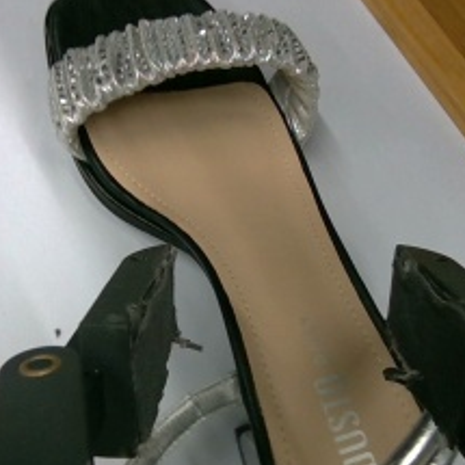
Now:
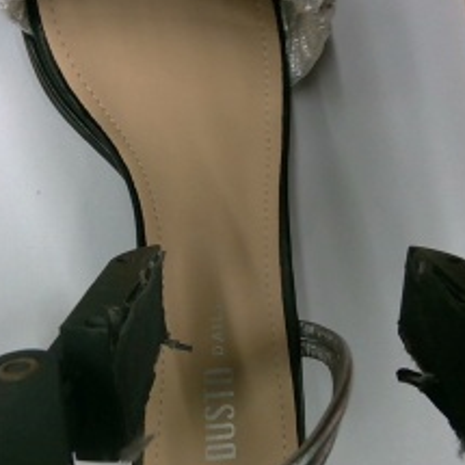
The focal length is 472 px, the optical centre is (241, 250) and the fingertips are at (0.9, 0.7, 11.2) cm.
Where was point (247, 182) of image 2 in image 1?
[293, 221]
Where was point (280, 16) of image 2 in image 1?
[275, 100]
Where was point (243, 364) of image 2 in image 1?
[346, 369]
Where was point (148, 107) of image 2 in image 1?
[191, 187]
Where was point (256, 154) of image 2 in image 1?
[292, 199]
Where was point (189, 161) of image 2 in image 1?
[238, 218]
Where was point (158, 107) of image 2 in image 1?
[200, 185]
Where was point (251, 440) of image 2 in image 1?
[387, 443]
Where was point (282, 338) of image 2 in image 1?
[376, 338]
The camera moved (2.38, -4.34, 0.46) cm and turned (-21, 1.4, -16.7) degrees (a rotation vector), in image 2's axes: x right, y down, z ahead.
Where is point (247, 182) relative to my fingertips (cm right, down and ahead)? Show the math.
Match in image 1: (293, 221)
Lens distortion: small
With the camera's turn undone = (293, 221) rotated by (21, -1.4, 16.7) degrees = (319, 55)
Shift in y = 55 - 182 = -127 px
Pixels from centre = 55 - 250 = -195 px
Depth = (focal length × move down - pixels from centre × move ahead) / shift = (472 × (-4.34) - (-195) × 0.46) / (-127) = (-2048.48 - (-89.7)) / (-127) = -1958.78 / (-127) = 15.4 cm
Right of the camera = (x - centre x) × depth / focal length = (247 - 241) × 15.4 / 472 = 0.2 cm
Down from the camera = (y - centre y) × depth / focal length = (182 - 250) × 15.4 / 472 = -2.2 cm
Offset = (right, down, depth) - fingertips = (0.2, -2.2, 15.4) - (0.9, 0.7, 11.2) = (-0.7, -2.9, 4.2) cm
Between the fingers? no
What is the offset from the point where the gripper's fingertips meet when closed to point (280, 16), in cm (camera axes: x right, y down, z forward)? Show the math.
Match in image 1: (275, 100)
Lens distortion: small
With the camera's turn undone = (275, 100) rotated by (21, -1.4, 16.7) degrees = (348, -104)
Shift in y = -104 - 16 = -120 px
Pixels from centre = -104 - 250 = -354 px
Depth = (focal length × move down - pixels from centre × move ahead) / shift = (472 × (-4.34) - (-354) × 0.46) / (-120) = (-2048.48 - (-162.84)) / (-120) = -1885.64 / (-120) = 15.7 cm
Right of the camera = (x - centre x) × depth / focal length = (280 - 241) × 15.7 / 472 = 1.3 cm
Down from the camera = (y - centre y) × depth / focal length = (16 - 250) × 15.7 / 472 = -7.8 cm
Offset = (right, down, depth) - fingertips = (1.3, -7.8, 15.7) - (0.9, 0.7, 11.2) = (0.4, -8.5, 4.5) cm
Between the fingers? no
